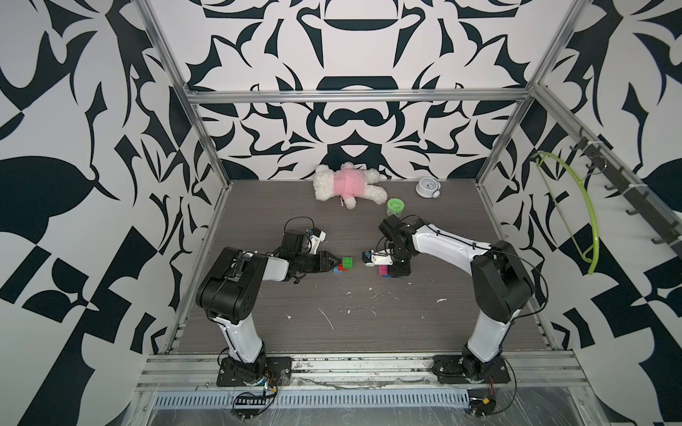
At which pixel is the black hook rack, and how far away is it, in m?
(625, 189), 0.609 m
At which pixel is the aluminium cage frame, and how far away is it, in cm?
(551, 387), 73.5 cm
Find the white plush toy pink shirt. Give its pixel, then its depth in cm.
(348, 184), 109.8 cm
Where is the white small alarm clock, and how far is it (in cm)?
(428, 187), 116.0 cm
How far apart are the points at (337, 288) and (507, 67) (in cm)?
92.8
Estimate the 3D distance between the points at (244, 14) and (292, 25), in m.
0.136
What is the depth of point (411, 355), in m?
0.789
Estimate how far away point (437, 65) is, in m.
0.886
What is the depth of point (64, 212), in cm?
54.3
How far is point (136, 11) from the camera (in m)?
0.736
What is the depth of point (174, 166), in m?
0.908
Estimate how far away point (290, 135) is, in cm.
109.9
